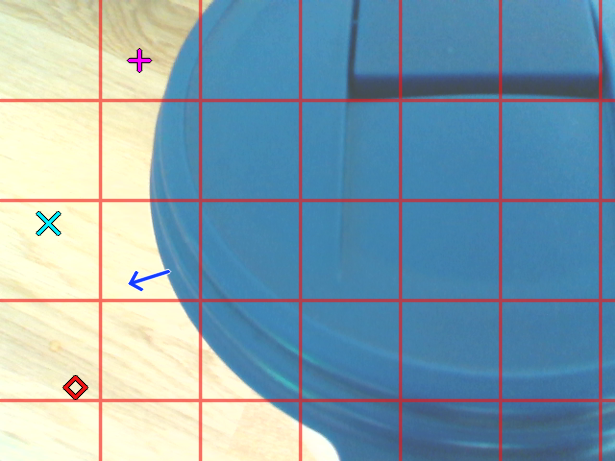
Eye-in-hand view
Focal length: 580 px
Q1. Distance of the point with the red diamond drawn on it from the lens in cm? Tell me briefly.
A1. Close to 35.0 cm.

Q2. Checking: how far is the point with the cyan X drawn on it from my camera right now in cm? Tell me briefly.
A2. Its depth is about 36.3 cm.

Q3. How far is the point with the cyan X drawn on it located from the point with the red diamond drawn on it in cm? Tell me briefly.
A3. About 10.1 cm apart.

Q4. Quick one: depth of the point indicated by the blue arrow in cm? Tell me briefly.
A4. The camera is 36.0 cm from the point indicated by the blue arrow.

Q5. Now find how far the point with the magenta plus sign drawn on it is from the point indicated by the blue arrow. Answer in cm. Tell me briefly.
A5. Close to 14.7 cm.

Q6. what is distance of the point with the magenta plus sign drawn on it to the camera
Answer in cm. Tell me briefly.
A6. Maybe 38.6 cm.

